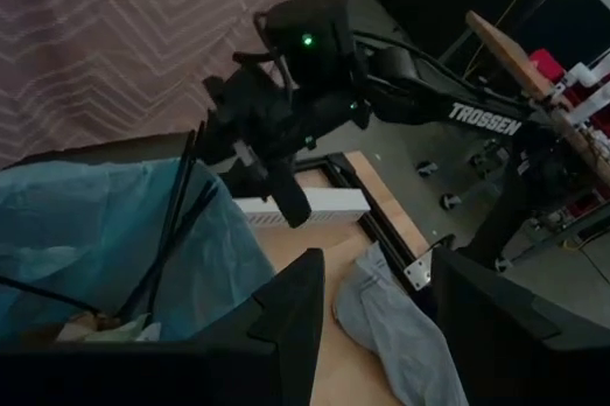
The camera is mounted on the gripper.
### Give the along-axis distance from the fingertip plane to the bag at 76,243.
14.6 centimetres

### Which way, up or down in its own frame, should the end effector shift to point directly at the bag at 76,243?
down

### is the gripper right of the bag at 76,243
yep

